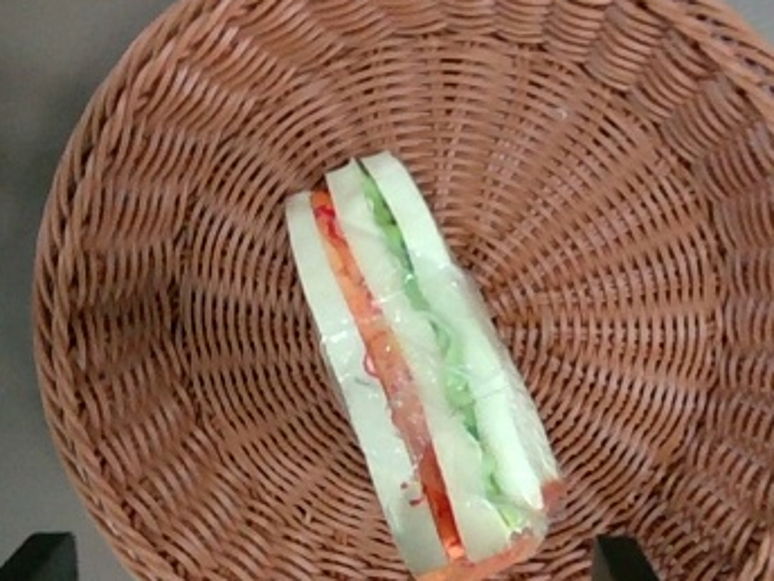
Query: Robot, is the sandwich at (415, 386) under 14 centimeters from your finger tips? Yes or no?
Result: yes
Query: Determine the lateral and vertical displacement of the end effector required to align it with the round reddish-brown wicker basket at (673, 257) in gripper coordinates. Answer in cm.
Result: It's 11.4 centimeters right and 2.8 centimeters up in the gripper's frame.
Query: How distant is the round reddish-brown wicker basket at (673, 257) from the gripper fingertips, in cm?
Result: That's about 20.9 centimeters.
